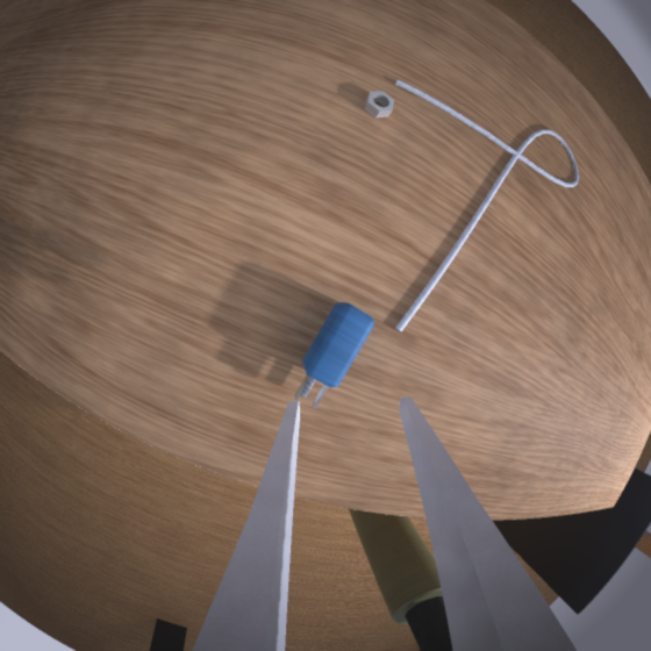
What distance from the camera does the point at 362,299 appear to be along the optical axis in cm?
19.4

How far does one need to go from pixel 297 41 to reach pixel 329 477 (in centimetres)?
35.5

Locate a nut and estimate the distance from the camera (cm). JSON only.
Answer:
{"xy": [383, 101], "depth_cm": 17.7}

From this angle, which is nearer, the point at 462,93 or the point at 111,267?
the point at 111,267

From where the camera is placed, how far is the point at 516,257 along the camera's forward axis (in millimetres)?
214

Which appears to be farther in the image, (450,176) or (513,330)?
(513,330)

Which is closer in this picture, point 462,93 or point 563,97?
point 462,93

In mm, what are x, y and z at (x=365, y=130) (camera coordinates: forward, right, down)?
(181, 29, -142)

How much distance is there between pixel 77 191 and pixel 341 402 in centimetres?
25.6

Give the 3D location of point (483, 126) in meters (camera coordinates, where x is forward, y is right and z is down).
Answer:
(0.196, 0.142, -0.180)

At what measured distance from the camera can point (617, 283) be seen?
9.93 inches

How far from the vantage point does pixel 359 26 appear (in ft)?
0.547

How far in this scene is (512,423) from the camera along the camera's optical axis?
23.3 centimetres

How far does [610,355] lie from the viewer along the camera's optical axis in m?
0.262

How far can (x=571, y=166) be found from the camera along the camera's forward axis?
0.219m

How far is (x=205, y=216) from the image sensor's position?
0.171 metres

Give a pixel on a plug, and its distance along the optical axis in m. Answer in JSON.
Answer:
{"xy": [334, 349], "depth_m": 0.165}

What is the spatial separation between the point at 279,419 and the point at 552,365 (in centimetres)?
26.8

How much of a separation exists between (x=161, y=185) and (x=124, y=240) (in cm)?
4.5
